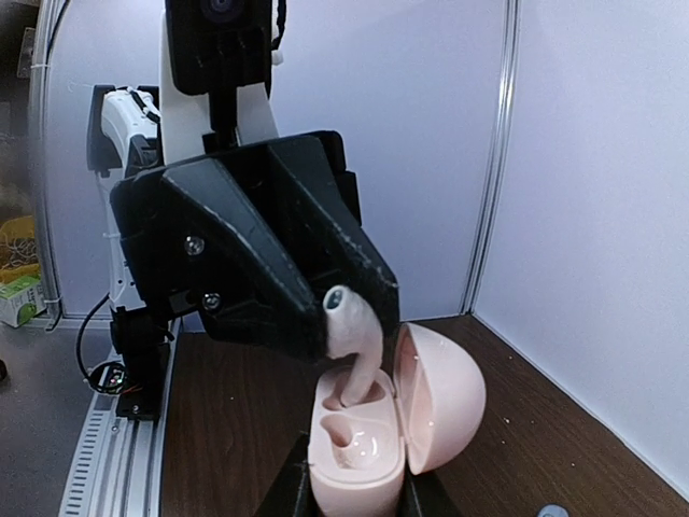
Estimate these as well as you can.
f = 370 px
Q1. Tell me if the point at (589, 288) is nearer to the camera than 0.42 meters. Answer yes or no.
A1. no

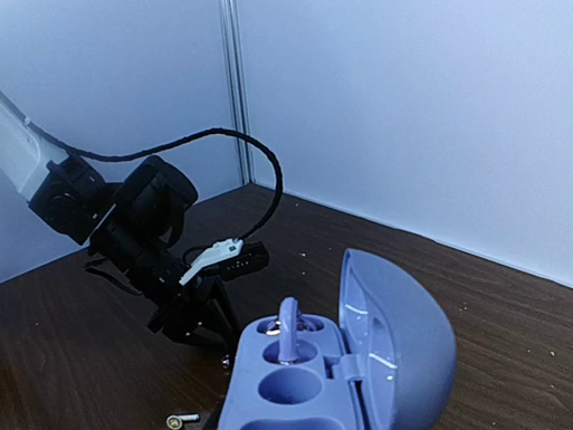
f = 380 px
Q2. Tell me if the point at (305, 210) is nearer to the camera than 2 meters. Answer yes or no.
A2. yes

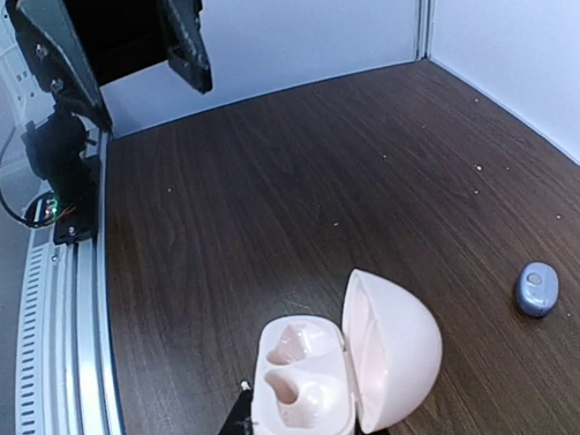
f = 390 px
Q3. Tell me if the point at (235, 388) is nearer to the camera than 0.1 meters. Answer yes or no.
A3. no

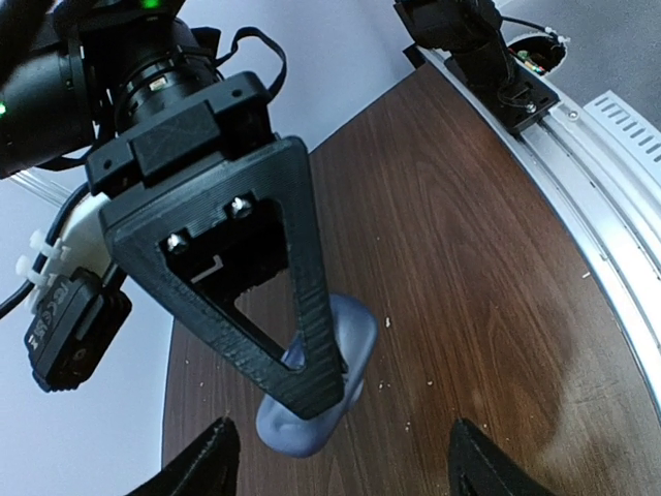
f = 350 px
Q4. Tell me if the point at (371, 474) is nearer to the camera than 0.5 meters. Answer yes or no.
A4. yes

